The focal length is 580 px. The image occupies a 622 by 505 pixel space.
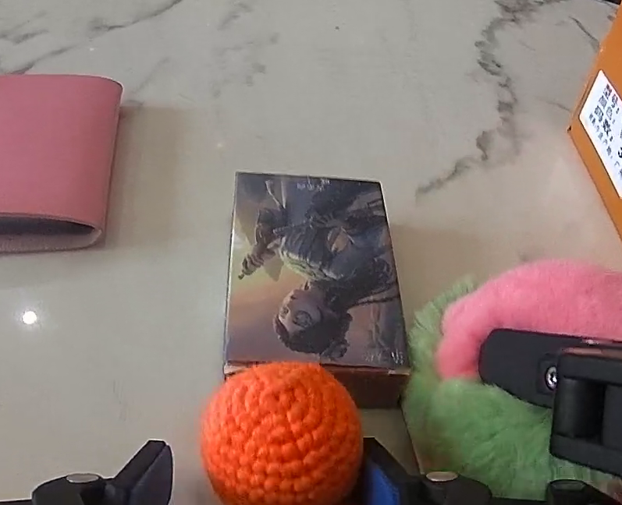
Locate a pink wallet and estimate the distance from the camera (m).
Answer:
(29, 169), 0.210 m

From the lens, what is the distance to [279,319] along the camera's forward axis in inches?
6.78

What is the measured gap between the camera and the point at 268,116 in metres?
0.284

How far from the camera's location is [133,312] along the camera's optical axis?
196mm

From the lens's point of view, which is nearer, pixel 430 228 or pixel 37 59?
pixel 430 228

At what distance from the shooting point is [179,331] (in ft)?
0.633

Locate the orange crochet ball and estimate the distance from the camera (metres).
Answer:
[282,443], 0.119 metres

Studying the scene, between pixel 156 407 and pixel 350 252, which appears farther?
pixel 350 252

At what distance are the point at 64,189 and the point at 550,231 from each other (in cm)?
21.0

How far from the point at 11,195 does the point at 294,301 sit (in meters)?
0.116

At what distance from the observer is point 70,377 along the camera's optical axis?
175 mm

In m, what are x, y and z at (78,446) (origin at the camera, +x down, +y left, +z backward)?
(0.058, 0.070, -0.160)

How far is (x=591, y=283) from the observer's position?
0.144 metres

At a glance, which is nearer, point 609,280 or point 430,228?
point 609,280

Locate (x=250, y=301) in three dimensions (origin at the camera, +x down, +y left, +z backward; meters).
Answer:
(0.015, 0.018, -0.175)

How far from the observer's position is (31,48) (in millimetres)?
318

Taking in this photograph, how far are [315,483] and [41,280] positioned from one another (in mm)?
136

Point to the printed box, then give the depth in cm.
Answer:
(315, 270), 18.7 cm

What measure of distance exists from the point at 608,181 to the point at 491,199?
71mm

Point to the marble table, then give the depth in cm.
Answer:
(302,52), 33.5 cm

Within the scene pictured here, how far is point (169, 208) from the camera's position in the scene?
233 millimetres
